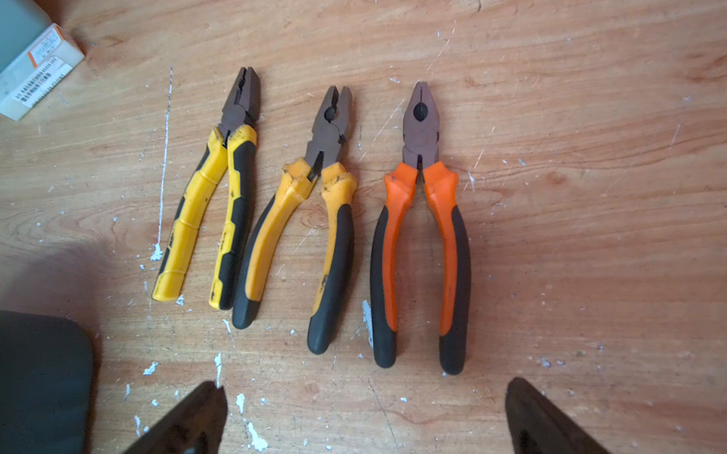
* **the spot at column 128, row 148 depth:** 26.7 centimetres
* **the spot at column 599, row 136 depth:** 17.9 centimetres
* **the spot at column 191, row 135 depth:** 25.3 centimetres
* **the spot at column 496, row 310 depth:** 16.5 centimetres
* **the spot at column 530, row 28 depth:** 21.0 centimetres
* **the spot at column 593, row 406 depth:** 14.4 centimetres
